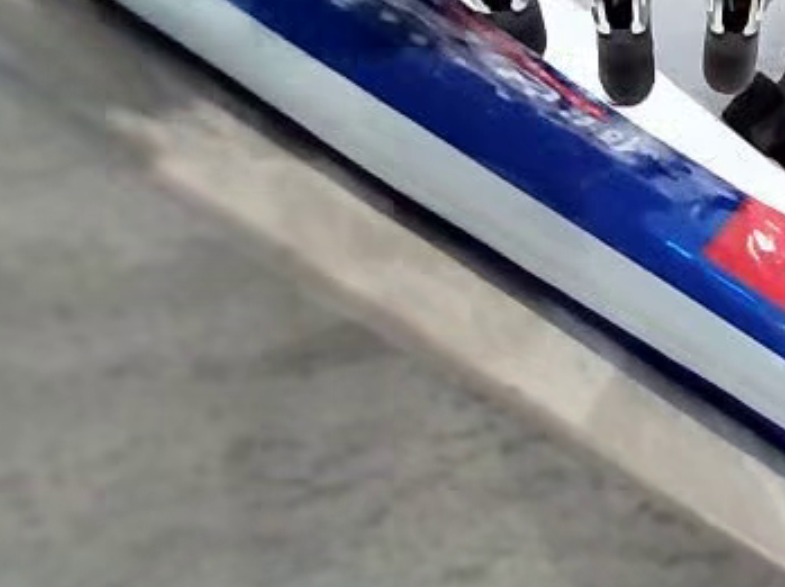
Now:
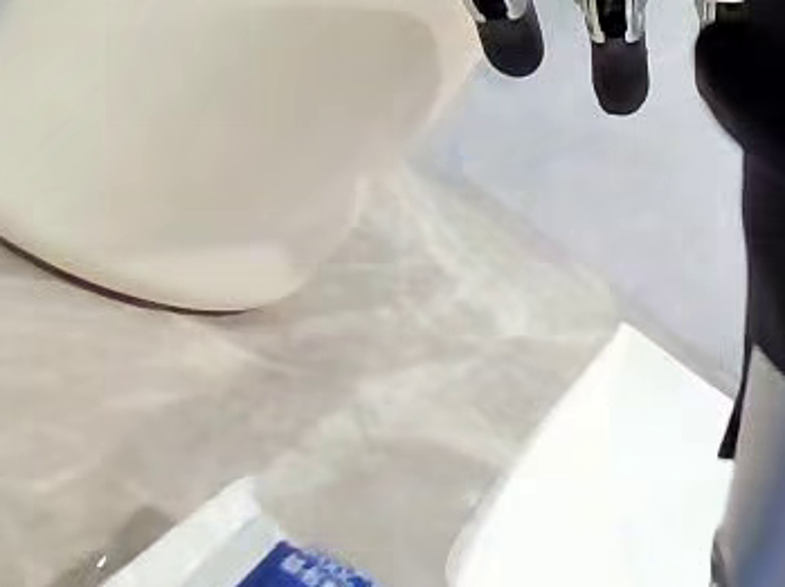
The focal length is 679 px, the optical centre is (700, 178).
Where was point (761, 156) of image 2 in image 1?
on the gripper
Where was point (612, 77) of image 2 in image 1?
on the gripper
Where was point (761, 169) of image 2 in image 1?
on the gripper
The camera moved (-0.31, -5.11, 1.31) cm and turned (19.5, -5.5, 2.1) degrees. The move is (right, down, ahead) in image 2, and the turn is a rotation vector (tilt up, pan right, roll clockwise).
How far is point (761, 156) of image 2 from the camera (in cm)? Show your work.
Match in image 1: it moves with the camera, so can't triangulate
Depth ≈ 6.3 cm
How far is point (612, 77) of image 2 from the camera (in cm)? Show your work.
Match in image 1: it moves with the camera, so can't triangulate
Depth ≈ 16.1 cm
